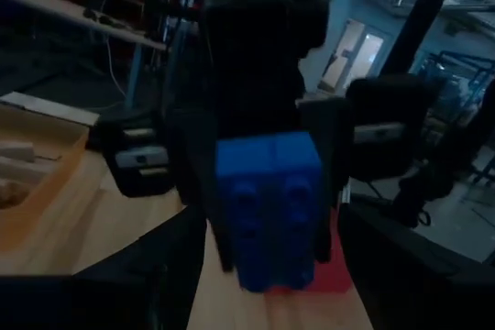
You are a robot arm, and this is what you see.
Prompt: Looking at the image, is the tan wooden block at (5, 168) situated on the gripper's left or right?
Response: left

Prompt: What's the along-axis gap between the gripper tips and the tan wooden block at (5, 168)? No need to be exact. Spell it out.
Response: twenty-seven centimetres

